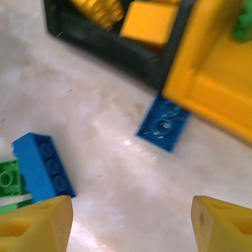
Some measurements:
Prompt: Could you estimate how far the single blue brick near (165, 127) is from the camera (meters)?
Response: About 0.161 meters.

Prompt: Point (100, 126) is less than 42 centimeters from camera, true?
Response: yes

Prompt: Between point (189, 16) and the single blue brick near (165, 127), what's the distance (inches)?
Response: I'd say 3.1 inches.

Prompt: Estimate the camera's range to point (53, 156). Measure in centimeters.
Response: I'd say 18.9 centimeters.

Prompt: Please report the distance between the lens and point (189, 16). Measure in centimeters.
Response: 11.5 centimeters.

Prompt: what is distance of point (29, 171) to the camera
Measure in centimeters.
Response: Estimated at 16.9 centimeters.

